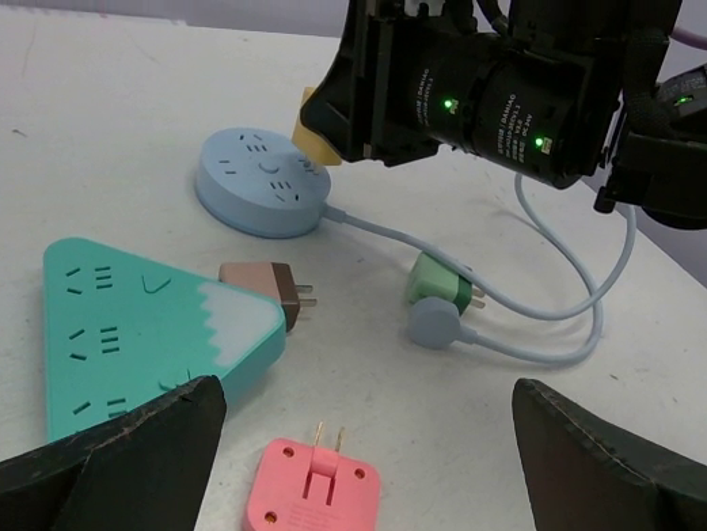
<question>Turning the picture a quarter turn clockwise, is the pink socket block at pixel (x=315, y=496) then below or above the teal power strip?
[A] below
[B] above</question>
<answer>[A]</answer>
<question>Would the teal power strip have to move rightward in the picture to reach its centre?
[A] no
[B] yes</question>
<answer>[B]</answer>
<question>Taking the yellow plug as zero, is the gripper's sideways error toward the camera's left or right?
[A] left
[B] right</question>
<answer>[B]</answer>
<question>If a background remover erased everything farther away than the nearer of the pink socket block at pixel (x=315, y=496) and the round blue socket, would the pink socket block at pixel (x=315, y=496) be erased?
[A] yes
[B] no</question>
<answer>[B]</answer>
<question>A rangefinder aimed at the yellow plug accidentally measured the pink socket block at pixel (x=315, y=496) instead. Is the resulting reading for the yellow plug too low or too high?
[A] too low
[B] too high</question>
<answer>[A]</answer>
<question>To focus on the round blue socket instead of the teal power strip, should a photographer set the lens farther or nearer?
[A] nearer
[B] farther</question>
<answer>[B]</answer>
